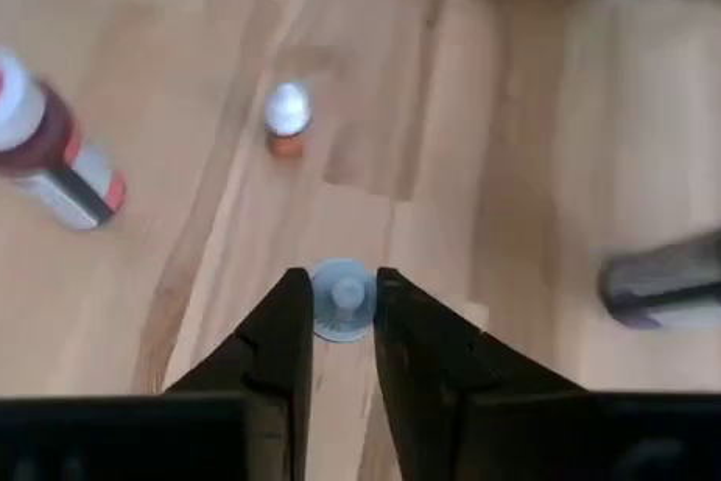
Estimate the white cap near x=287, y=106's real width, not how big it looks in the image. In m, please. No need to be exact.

~0.02 m.

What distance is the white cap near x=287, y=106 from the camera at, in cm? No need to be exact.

~21 cm.

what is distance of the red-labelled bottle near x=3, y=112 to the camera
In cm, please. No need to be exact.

~14 cm.

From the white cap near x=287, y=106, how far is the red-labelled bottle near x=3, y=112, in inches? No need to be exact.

~4 in.

